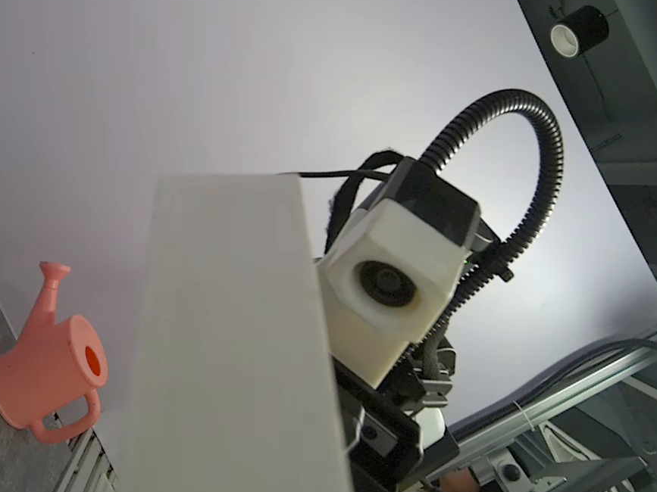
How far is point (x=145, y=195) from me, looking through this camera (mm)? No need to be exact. 779mm
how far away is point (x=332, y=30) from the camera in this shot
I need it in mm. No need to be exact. 811mm
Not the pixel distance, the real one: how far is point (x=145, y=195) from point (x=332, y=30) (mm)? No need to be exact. 390mm
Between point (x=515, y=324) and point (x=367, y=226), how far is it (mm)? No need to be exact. 826mm
